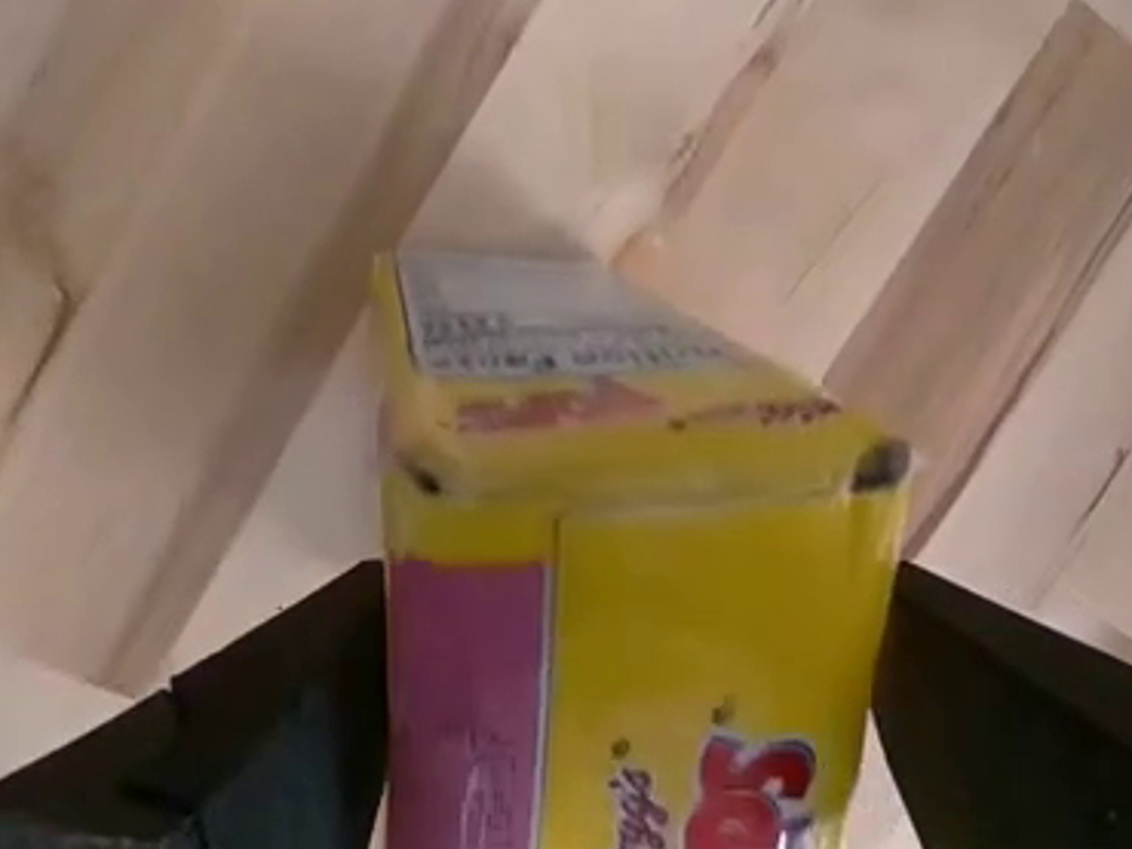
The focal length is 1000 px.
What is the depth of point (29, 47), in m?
0.169
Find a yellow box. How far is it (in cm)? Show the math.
Location: (645, 501)
Edges: (391, 616), (881, 616)
Apparent size = 881 − 391 = 490 px
Actual size ≈ 4.2 cm
Distance = focal length × actual size / apparent size = 1000 × 4.2 / 490 = 8.6 cm
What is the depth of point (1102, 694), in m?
0.072
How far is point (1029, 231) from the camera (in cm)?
20.7
